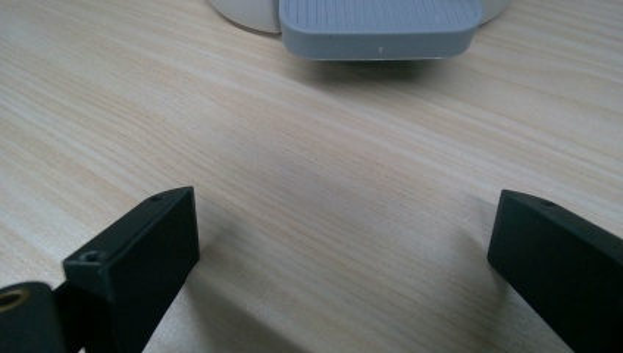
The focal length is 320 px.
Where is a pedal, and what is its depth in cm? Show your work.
Pixel: (378, 27)
Opposite edges: (282, 30), (475, 30)
Size in the image = 475 - 282 = 193 px
Real size: about 6.1 cm
Depth = focal length * real size / size in the image = 320 * 6.1 / 193 = 10.1 cm
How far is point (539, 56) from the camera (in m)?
0.140
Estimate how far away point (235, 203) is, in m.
0.108
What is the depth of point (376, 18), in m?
0.102
